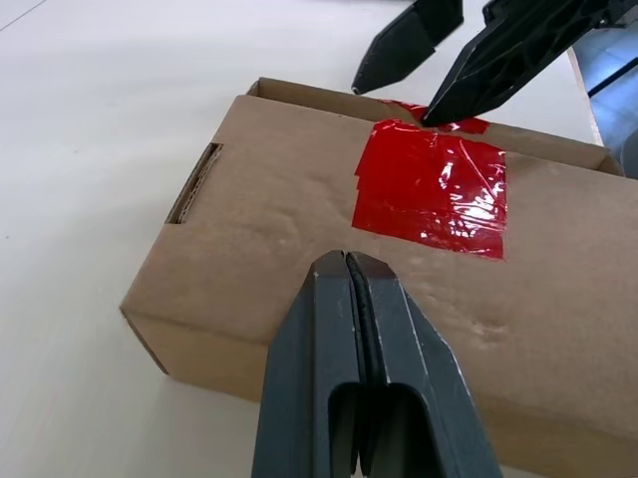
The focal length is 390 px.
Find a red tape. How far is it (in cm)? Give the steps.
Position in the image: (431, 186)
Opposite edges: (357, 169), (505, 205)
Apparent span = √((505 - 357)² + (205 - 169)²) = 152 px
True span ≈ 4.8 cm
Distance from the camera = focal length × true span / apparent span = 390 × 4.8 / 152 = 12.3 cm
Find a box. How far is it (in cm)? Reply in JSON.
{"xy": [536, 323], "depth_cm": 9.7}
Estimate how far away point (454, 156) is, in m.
0.133
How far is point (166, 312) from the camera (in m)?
0.093
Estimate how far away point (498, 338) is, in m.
0.095
